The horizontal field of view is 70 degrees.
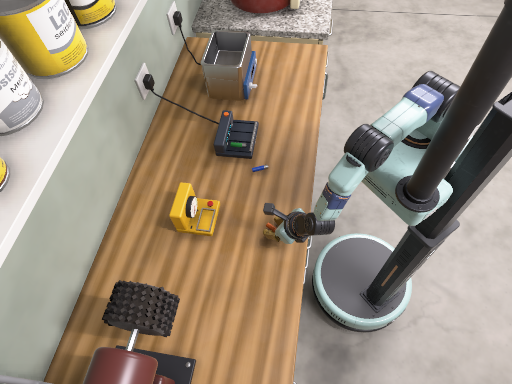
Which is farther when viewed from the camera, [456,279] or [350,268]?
[456,279]

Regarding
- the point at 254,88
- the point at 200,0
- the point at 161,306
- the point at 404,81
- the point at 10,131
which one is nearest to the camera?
the point at 10,131

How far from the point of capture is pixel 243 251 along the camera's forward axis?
1.006 meters

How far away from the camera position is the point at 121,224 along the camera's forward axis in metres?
1.072

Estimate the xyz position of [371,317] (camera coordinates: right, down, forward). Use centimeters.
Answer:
(48.1, 52.2, 152.7)

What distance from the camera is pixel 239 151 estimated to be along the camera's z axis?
3.817 ft

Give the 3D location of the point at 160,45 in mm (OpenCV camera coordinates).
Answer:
(-334, -513, 1285)

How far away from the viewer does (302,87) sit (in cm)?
132.8

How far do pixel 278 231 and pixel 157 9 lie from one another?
87.3cm

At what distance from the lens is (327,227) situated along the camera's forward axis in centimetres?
79.4

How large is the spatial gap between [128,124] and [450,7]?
293.7 centimetres

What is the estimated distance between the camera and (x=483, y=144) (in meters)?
0.689

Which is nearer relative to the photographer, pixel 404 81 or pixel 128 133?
pixel 128 133

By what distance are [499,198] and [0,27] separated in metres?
2.271

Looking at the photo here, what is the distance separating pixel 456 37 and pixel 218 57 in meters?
2.247

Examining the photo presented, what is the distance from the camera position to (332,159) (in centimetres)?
220.9

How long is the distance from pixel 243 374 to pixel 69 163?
2.099ft

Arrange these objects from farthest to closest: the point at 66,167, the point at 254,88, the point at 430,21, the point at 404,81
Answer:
the point at 430,21
the point at 404,81
the point at 254,88
the point at 66,167

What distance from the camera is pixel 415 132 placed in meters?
0.873

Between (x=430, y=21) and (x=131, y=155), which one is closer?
(x=131, y=155)

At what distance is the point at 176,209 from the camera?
3.189 feet

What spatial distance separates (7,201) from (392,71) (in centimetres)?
260.6

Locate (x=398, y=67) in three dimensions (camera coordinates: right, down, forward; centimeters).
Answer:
(100.9, -88.1, 259.8)
